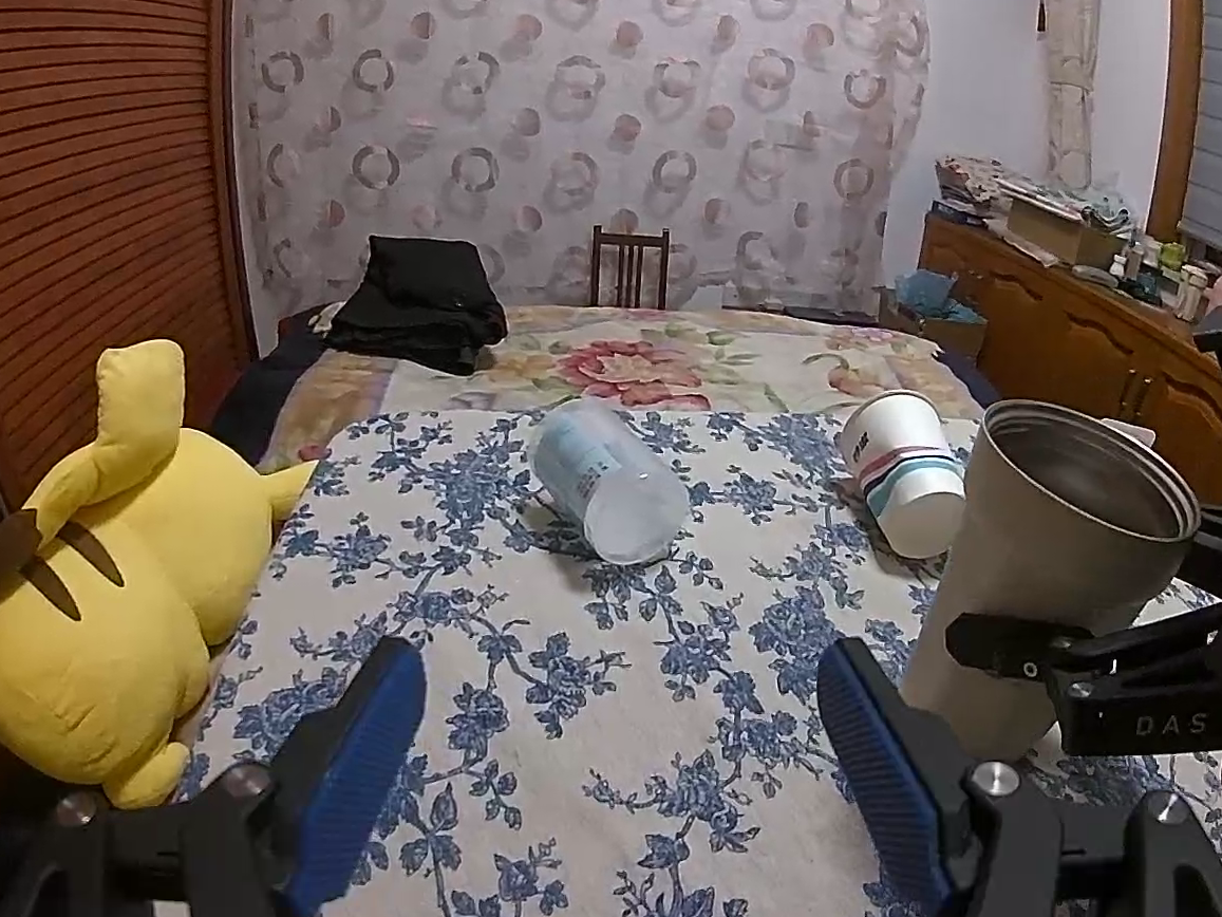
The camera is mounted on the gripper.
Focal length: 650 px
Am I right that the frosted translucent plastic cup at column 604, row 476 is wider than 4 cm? Yes
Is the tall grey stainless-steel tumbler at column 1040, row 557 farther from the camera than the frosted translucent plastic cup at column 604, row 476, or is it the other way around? The frosted translucent plastic cup
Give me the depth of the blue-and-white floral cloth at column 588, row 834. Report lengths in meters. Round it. 0.20 m
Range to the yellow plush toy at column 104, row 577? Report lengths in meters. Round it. 0.40 m
